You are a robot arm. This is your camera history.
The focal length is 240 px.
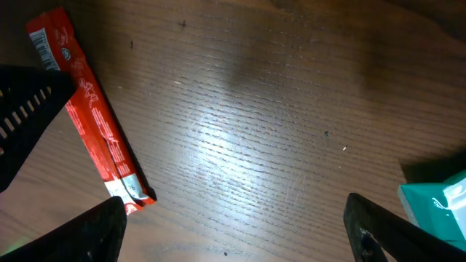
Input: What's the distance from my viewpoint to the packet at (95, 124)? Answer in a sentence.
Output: It's 17.3 cm away.
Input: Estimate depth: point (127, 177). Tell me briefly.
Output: Maybe 18.5 cm.
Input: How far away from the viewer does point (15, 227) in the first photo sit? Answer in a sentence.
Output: I'd say 25.6 cm.
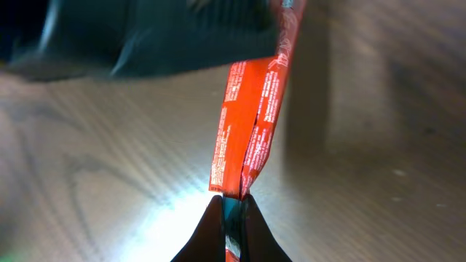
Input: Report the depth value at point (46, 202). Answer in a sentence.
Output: I'd say 21.9 cm.
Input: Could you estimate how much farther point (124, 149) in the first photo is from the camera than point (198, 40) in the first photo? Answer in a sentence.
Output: That's about 4.0 cm.
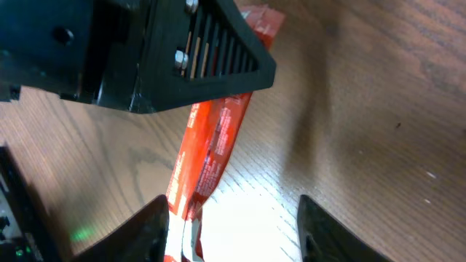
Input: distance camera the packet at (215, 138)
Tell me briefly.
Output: Around 11.3 cm.
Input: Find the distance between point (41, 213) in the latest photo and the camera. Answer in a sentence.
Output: It's about 32.8 cm away.
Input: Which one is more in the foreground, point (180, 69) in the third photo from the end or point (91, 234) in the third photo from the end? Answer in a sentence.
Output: Point (91, 234) in the third photo from the end is closer.
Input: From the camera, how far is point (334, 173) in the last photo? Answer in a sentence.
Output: I'd say 18.2 cm.
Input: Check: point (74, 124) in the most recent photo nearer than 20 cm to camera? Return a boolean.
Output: False
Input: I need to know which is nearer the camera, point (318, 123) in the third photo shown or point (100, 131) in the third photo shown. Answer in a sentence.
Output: It's point (318, 123) in the third photo shown.
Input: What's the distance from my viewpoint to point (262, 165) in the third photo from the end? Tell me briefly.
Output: About 16.1 cm.
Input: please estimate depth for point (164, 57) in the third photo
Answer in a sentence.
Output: The camera is 7.5 cm from point (164, 57) in the third photo.
